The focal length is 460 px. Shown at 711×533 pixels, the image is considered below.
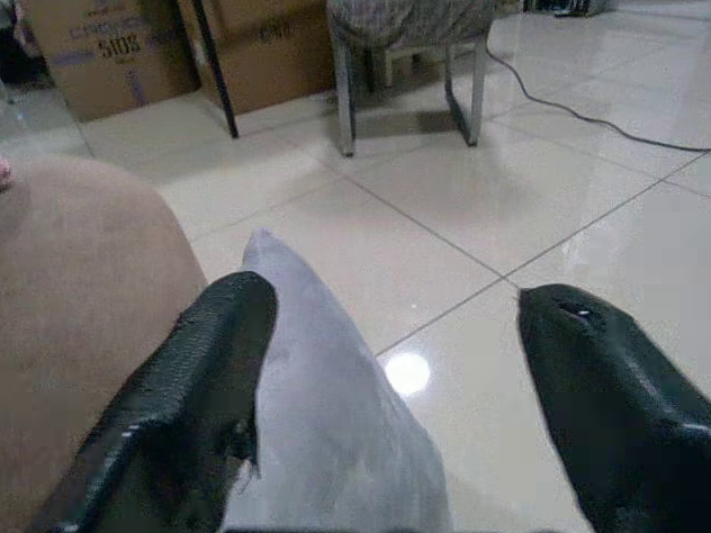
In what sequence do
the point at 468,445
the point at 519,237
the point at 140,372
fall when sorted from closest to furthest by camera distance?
1. the point at 140,372
2. the point at 468,445
3. the point at 519,237

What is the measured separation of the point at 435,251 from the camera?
0.942 metres

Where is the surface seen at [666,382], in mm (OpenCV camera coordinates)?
(43, 16, 63)

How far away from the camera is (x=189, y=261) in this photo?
1.422 ft

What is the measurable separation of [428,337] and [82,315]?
22.32 inches

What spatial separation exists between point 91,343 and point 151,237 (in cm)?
14.8

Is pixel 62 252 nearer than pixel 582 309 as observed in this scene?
No

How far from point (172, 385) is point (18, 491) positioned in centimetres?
23.5

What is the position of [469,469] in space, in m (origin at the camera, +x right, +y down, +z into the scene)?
(0.150, 0.266, 0.596)

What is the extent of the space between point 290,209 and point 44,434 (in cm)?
89.7

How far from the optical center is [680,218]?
3.108ft

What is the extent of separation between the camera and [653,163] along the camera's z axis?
1.111 meters

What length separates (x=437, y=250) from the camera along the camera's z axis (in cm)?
94.4

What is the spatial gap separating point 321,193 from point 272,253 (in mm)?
814

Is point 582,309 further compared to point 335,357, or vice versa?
point 335,357

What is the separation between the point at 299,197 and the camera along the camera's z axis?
1.152 m

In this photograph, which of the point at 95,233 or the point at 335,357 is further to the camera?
the point at 95,233

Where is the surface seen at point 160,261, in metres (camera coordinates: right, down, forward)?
(-0.169, -0.004, 0.397)

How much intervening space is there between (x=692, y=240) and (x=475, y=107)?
0.596 m

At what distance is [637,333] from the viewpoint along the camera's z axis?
0.071 metres

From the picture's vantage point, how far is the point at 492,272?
882 millimetres

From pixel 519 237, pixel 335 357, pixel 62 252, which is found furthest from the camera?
pixel 519 237

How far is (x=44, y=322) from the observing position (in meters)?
0.304
